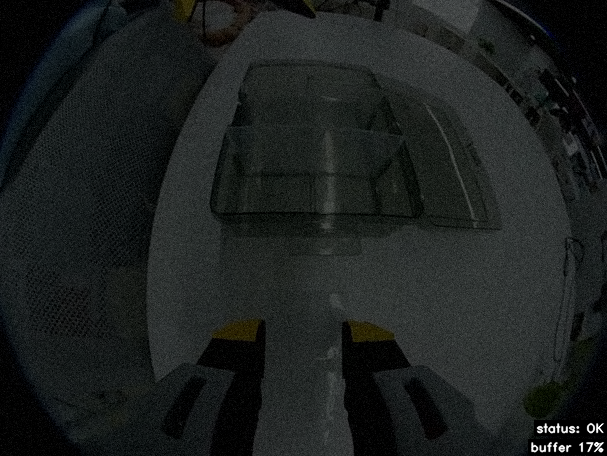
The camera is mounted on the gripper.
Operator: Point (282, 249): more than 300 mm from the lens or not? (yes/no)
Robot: No
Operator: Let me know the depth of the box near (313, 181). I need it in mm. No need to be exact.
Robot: 149 mm
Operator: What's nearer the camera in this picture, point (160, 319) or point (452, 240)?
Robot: Point (160, 319)
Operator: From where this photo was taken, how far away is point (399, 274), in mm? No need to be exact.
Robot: 134 mm
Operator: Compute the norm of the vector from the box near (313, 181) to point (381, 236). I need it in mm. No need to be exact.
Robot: 66 mm
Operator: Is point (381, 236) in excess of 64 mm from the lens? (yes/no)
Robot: Yes
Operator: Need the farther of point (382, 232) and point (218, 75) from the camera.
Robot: Point (218, 75)
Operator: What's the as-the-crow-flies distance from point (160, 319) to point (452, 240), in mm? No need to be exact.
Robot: 252 mm
